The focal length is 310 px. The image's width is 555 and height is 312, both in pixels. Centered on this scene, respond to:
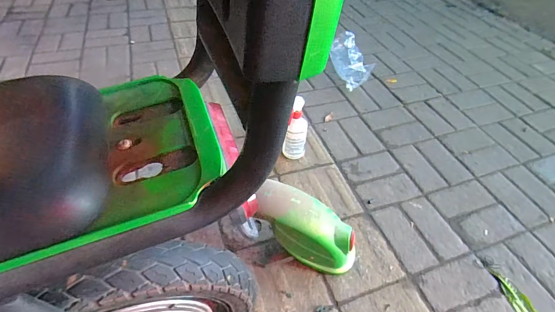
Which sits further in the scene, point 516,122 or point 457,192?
point 516,122

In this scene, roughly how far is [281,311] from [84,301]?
467mm

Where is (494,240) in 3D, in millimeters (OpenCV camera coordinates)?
(581, 228, 834)

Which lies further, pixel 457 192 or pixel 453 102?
pixel 453 102

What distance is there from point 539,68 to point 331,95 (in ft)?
3.392

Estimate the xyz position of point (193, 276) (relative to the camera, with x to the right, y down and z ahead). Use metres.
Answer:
(-0.096, 0.139, 0.362)

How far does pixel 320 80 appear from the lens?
1323 millimetres

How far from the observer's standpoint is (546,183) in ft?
3.301

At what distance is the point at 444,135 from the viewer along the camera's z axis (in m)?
1.128

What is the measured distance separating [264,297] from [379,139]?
0.676m

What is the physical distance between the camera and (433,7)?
1.974 meters

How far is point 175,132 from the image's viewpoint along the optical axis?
23.2 cm

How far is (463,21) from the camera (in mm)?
1869

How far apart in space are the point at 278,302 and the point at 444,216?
54.5 cm

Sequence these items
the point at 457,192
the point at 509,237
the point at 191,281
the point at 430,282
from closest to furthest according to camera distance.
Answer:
the point at 191,281 < the point at 430,282 < the point at 509,237 < the point at 457,192

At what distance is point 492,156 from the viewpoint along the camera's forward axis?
1.064 meters

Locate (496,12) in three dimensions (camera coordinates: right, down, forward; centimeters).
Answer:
(137.6, -89.7, 195.9)

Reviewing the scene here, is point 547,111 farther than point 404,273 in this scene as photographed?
Yes

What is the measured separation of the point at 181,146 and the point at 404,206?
2.739ft

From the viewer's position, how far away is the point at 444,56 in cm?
156.0

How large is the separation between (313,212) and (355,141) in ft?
1.644

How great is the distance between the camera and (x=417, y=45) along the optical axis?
65.01 inches

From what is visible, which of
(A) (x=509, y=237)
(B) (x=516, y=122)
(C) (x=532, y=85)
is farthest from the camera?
(C) (x=532, y=85)
